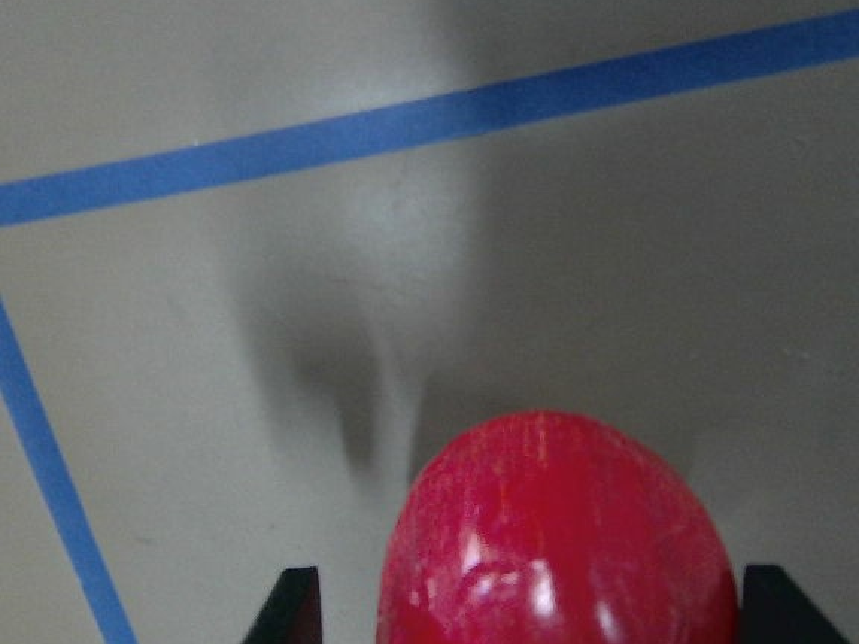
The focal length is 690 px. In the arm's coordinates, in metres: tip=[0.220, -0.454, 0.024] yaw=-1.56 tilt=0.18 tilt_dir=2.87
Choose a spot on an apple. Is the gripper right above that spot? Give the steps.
Apple: pixel (558, 547)
Spot straight below the gripper: (532, 515)
Offset right in the picture ~ 0.004 m
Offset up in the picture ~ 0.024 m (measured in the arm's xy plane; from this camera angle, the point appears below the landing spot)
Picture right, in the arm's axes = (cos(yaw), sin(yaw)) = (cos(-1.56), sin(-1.56)) = (0.011, -1.000)
Picture up, in the arm's axes = (-sin(yaw), cos(yaw)) = (1.000, 0.011)
Move = offset right * picture right + offset up * picture up = 0.004 * (0.011, -1.000) + 0.024 * (1.000, 0.011) = (0.024, -0.004) m
New position = tip + move = (0.220, -0.454) + (0.024, -0.004) = (0.244, -0.458) m
Distance to move = sqrt(0.024**2 + (-0.004)**2) = 0.024 m
Lined up (within 0.02 m)? 0.024 >= 0.02, so no
